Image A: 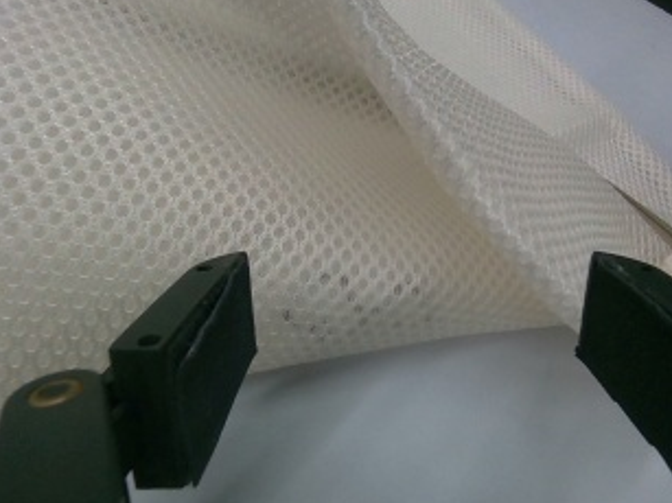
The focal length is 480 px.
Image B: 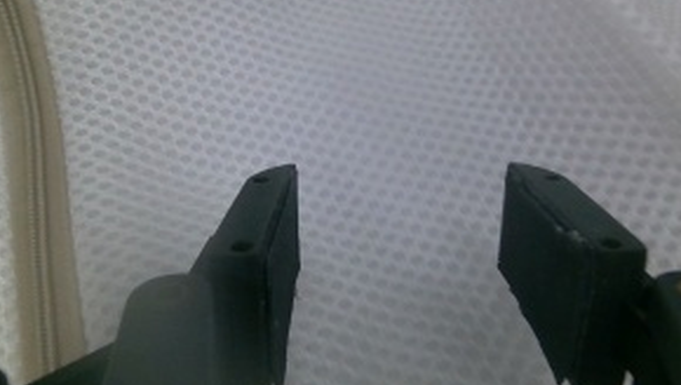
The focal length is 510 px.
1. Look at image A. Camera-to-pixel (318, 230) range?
about 14cm
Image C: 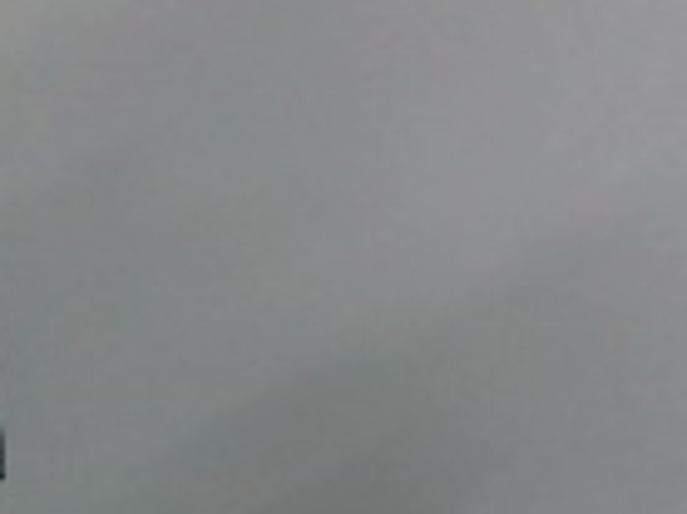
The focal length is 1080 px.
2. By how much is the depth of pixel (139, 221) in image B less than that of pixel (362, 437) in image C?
2cm
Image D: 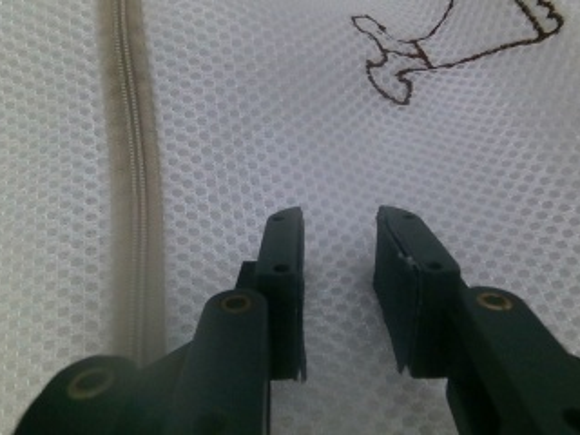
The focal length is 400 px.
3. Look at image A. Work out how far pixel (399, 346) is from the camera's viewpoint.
about 16cm
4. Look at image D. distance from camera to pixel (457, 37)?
about 16cm
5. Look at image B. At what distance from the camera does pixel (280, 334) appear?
about 8cm
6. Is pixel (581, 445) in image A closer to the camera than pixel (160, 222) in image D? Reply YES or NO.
NO
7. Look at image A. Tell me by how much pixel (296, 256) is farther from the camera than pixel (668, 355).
about 6cm
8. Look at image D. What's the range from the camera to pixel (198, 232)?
about 12cm
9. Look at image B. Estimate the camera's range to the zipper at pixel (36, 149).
about 15cm
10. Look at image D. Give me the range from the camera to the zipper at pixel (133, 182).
about 12cm
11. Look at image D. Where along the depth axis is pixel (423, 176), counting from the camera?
about 13cm
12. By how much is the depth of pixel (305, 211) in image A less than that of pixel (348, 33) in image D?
2cm
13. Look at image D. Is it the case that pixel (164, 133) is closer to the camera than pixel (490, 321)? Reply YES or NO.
NO
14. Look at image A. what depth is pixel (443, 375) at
about 15cm
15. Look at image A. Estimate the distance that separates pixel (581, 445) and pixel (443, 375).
about 5cm
